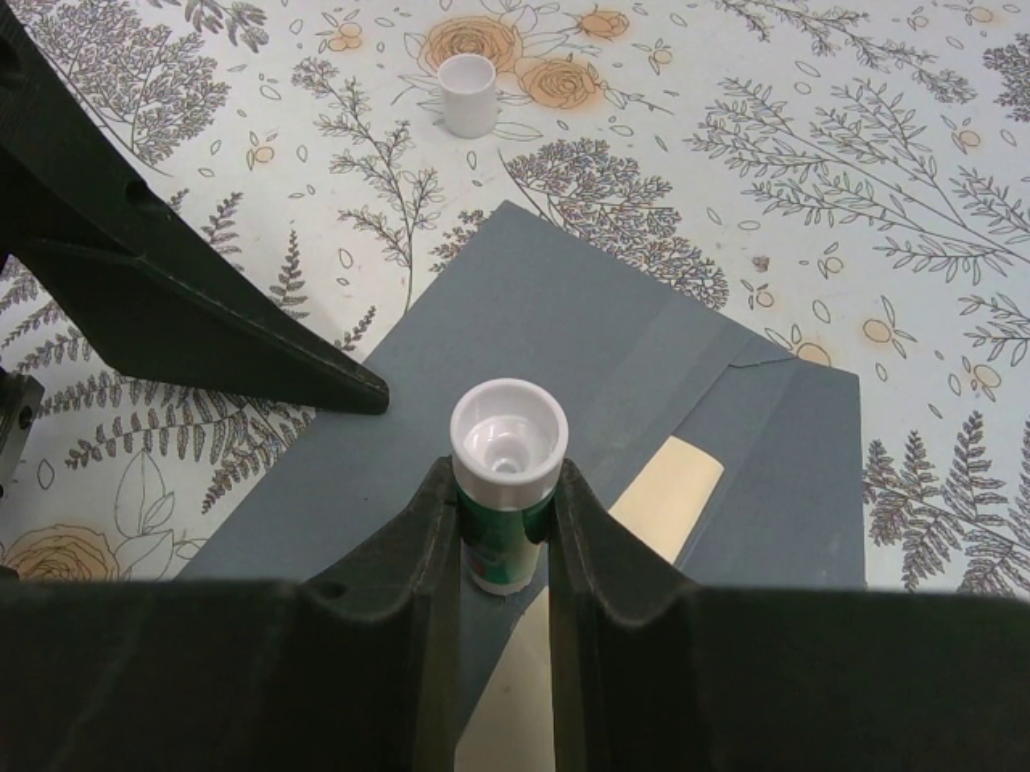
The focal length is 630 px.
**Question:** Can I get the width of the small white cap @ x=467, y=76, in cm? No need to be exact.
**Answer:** 2 centimetres

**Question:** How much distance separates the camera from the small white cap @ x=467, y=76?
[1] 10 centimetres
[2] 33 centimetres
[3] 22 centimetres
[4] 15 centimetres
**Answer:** 3

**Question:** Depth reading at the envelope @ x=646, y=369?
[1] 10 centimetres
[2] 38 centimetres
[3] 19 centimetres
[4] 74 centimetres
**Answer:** 3

